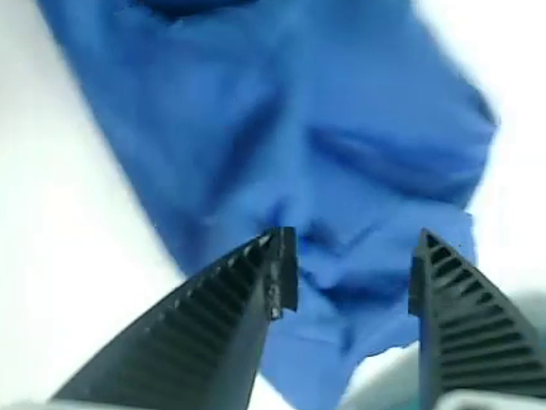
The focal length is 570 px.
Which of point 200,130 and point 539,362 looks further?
point 200,130

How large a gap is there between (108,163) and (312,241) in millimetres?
78

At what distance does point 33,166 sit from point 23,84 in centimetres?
2.9

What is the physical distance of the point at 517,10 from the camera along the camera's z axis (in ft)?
0.642

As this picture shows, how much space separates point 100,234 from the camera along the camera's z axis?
0.218 m

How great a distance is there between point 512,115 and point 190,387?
0.170m

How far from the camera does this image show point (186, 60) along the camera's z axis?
0.620ft

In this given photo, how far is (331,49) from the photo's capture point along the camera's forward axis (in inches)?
7.60

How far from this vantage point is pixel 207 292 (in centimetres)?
11.2

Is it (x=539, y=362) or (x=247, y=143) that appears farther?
(x=247, y=143)

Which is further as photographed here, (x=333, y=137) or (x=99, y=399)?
(x=333, y=137)

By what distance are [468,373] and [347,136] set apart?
0.417ft

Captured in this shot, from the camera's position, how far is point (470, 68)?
0.203 m

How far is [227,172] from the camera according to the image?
7.96 inches

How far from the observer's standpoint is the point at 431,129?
0.202 metres

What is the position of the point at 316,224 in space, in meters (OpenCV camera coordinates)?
(0.016, 0.007, 0.211)

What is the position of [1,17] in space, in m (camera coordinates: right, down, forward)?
(-0.087, -0.061, 0.191)

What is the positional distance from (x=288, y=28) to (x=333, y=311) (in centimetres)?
10.7

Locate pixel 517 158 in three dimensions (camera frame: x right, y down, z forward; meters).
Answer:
(0.096, -0.018, 0.216)

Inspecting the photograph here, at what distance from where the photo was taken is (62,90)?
200mm

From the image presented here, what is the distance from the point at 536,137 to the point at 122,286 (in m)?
0.169
